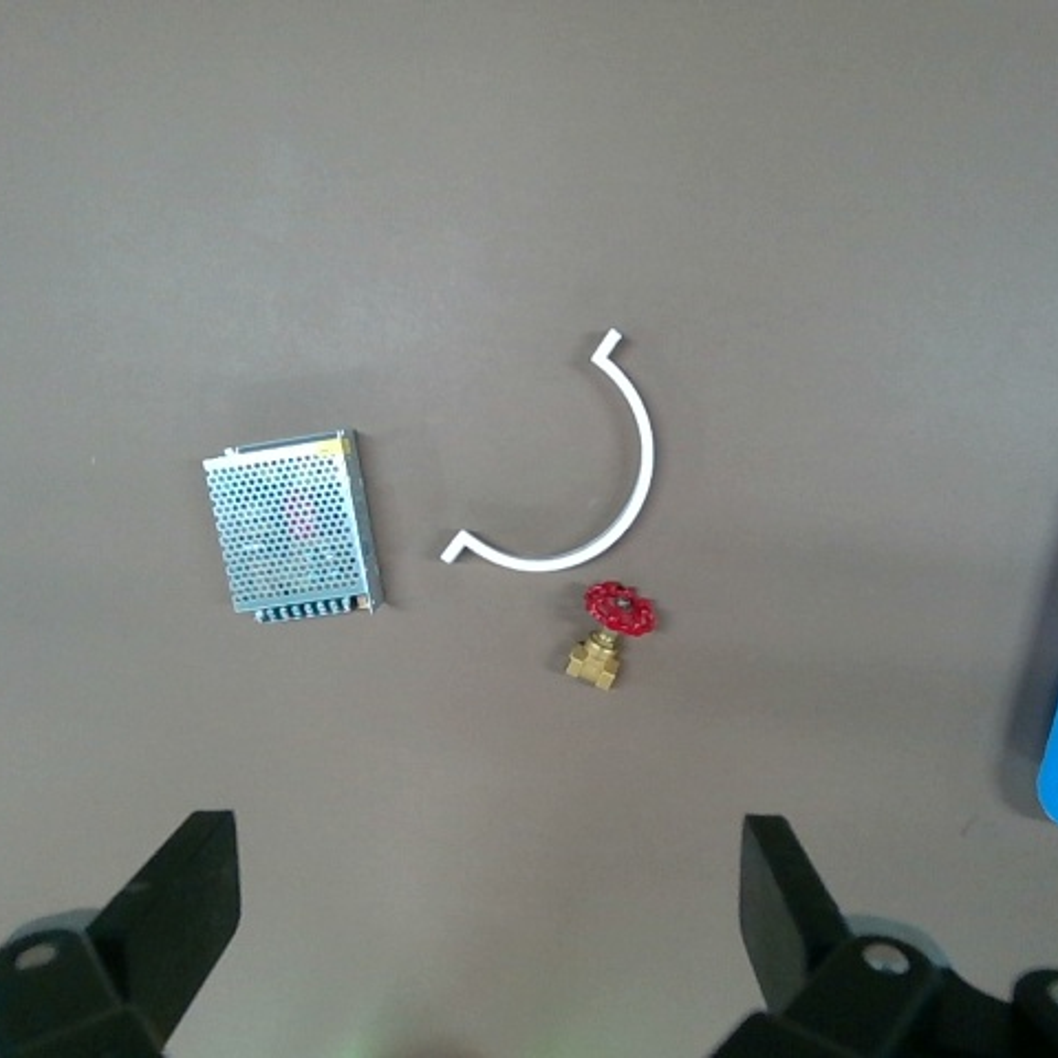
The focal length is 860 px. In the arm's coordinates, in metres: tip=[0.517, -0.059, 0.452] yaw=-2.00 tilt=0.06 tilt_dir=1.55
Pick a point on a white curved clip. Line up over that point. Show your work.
White curved clip: pixel (463, 541)
Spot straight below the gripper: (560, 559)
Offset right in the image ≈ -0.068 m
Offset up in the image ≈ 0.013 m
Image right, in the arm's axes = (cos(yaw), sin(yaw)) = (cos(-2.00), sin(-2.00)) = (-0.416, -0.909)
Image up, in the arm's axes = (-sin(yaw), cos(yaw)) = (0.909, -0.416)
Move = offset right × image right + offset up × image up = -0.068 × (-0.416, -0.909) + 0.013 × (0.909, -0.416) = (0.040, 0.056) m
Target = tip + move = (0.517, -0.059) + (0.040, 0.056) = (0.557, -0.003) m
Distance to move = √(0.040² + 0.056²) = 0.069 m
Lined up already (within 0.02 m)? 0.069 ≥ 0.02, so no
